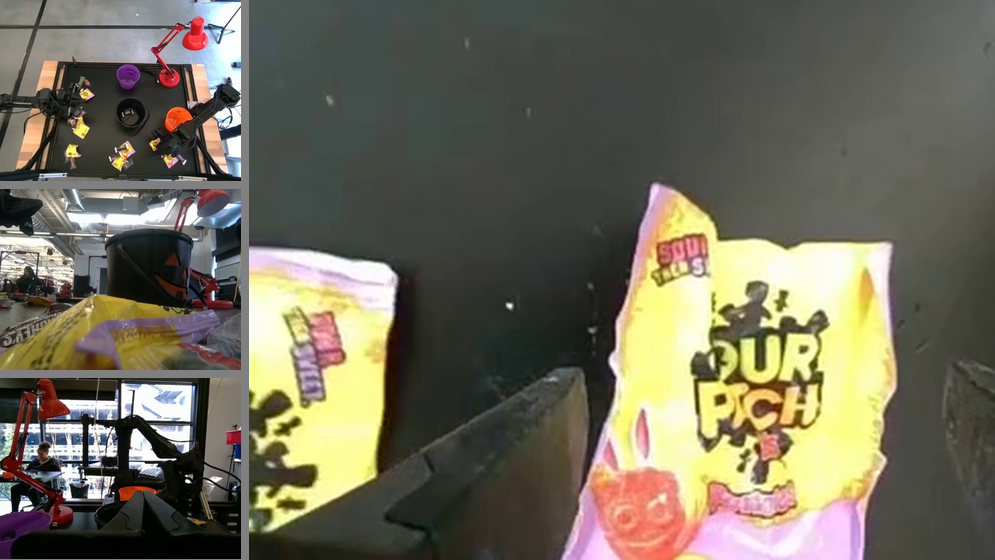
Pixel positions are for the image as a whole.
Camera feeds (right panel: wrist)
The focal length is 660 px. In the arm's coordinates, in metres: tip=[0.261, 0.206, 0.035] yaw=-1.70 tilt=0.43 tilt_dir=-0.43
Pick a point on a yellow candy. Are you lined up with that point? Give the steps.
Yellow candy: pixel (751, 418)
Where the gripper would land: (738, 391)
Gap right in the picture ≈ 0.003 m
Gap up in the picture ≈ -0.006 m
Picture right, in the arm's axes = (cos(yaw), sin(yaw)) = (cos(-1.70), sin(-1.70)) = (-0.129, -0.992)
Picture up, in the arm's axes = (-sin(yaw), cos(yaw)) = (0.992, -0.129)
Move = gap right × picture right + gap up × picture up = 0.003 × (-0.129, -0.992) + (-0.006) × (0.992, -0.129) = (-0.006, -0.002) m
New position = tip + move = (0.261, 0.206) + (-0.006, -0.002) = (0.255, 0.204) m
Length of the move = √((-0.006)² + (-0.002)²) = 0.006 m
Lined up (within 0.02 m)? 0.006 < 0.02, so yes
